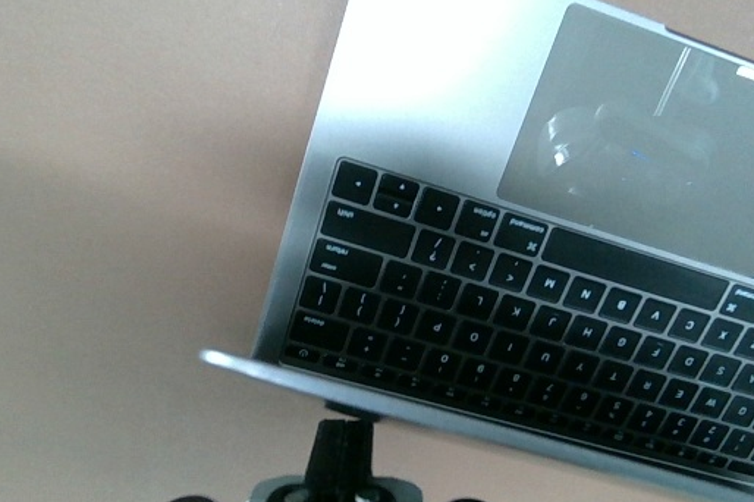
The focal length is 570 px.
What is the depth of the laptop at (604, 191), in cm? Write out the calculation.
True span: about 20.9 cm
Endpoints: (522, 448), (659, 25)
Span in pixels = sqrt((659 - 522)^2 + (448 - 25)^2) = 445 px
Depth = focal length * true span / span in pixels = 570 * 20.9 / 445 = 26.8 cm
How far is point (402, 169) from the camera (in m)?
0.25
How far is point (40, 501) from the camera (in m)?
0.30
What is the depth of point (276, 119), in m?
0.24
